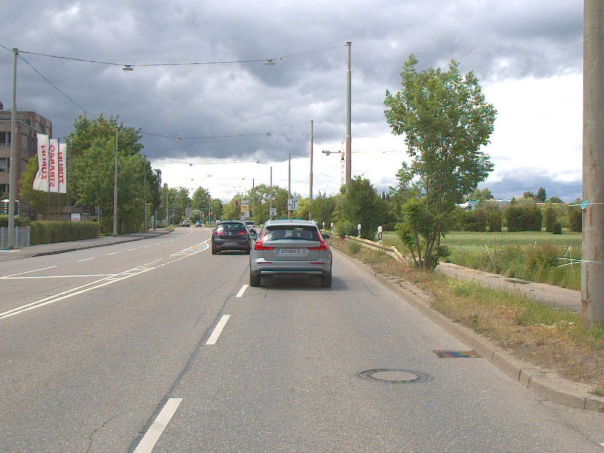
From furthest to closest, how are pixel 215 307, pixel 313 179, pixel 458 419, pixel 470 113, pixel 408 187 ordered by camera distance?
pixel 313 179 > pixel 408 187 > pixel 470 113 > pixel 215 307 > pixel 458 419

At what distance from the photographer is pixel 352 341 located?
10.3 meters

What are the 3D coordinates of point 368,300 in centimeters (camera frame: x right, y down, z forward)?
(129, 137, 1543)

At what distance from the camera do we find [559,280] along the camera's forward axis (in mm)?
29206

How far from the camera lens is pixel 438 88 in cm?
1836

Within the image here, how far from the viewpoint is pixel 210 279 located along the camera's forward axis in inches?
809

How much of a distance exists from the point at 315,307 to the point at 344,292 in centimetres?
320

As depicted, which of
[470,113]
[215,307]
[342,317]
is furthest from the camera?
[470,113]

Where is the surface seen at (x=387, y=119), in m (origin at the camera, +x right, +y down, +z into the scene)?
(2.12, -2.51, 19.75)

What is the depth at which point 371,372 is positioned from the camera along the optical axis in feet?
27.0

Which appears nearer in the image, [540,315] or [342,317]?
[540,315]

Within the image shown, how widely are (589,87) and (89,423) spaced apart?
6.39 meters

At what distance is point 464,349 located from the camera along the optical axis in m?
9.70

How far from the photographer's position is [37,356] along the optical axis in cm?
894

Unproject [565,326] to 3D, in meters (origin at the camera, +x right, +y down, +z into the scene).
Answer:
(2.98, 1.07, 9.02)

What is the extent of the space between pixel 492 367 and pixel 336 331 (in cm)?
316

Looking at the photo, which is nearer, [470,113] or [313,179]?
[470,113]

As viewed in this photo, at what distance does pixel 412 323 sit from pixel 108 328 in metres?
4.48

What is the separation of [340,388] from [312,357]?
1721 millimetres

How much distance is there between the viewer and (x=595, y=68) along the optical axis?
9022 mm

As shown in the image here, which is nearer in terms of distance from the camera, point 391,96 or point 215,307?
point 215,307

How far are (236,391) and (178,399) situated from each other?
611 mm

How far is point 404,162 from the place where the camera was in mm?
20975
